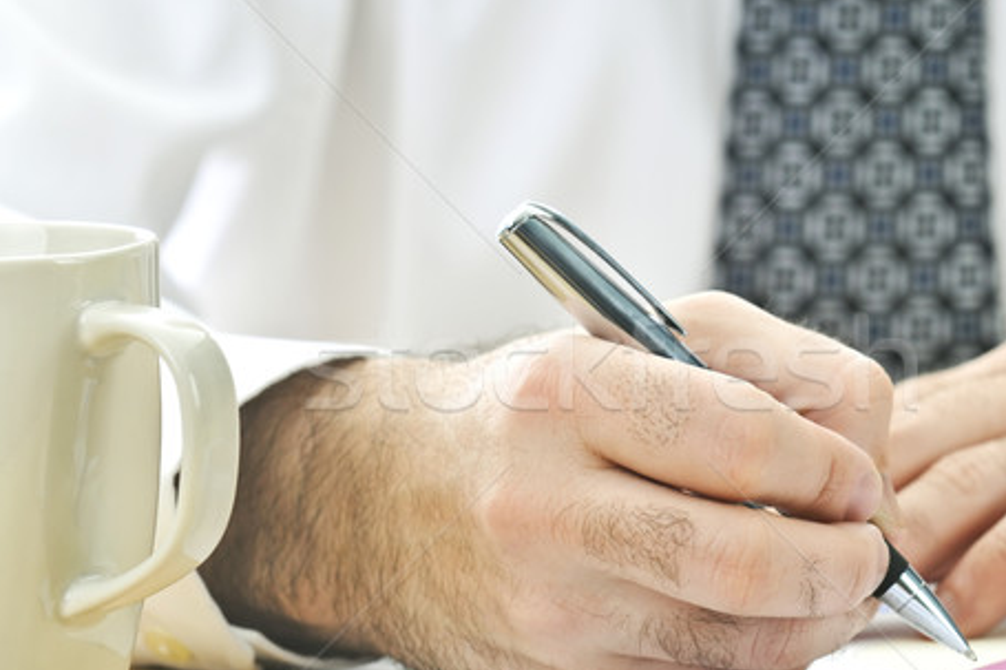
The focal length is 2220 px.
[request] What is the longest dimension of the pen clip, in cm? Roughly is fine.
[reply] around 4 centimetres
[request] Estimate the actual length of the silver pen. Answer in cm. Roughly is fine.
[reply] around 13 centimetres
